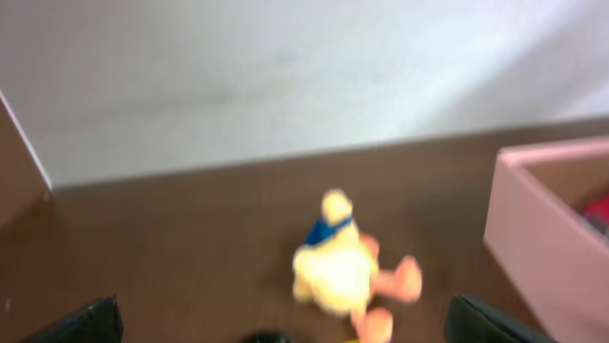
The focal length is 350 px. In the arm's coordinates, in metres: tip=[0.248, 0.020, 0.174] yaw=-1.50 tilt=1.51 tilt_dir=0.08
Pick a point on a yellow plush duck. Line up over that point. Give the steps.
Yellow plush duck: at (340, 277)
Where the gripper would land: below the picture
Offset right in the picture ≈ 0.025 m
Offset up in the picture ≈ 0.153 m
Picture right, in the arm's axes = (cos(yaw), sin(yaw)) = (cos(-1.50), sin(-1.50)) = (0.071, -0.997)
Picture up, in the arm's axes = (-sin(yaw), cos(yaw)) = (0.997, 0.071)
Move = offset right × picture right + offset up × picture up = 0.025 × (0.071, -0.997) + 0.153 × (0.997, 0.071) = (0.154, -0.014) m
New position = tip + move = (0.248, 0.020) + (0.154, -0.014) = (0.402, 0.006) m
Length of the move = √(0.154² + (-0.014)²) = 0.155 m
Lined up before the move (within 0.02 m)? 0.155 ≥ 0.02, so no
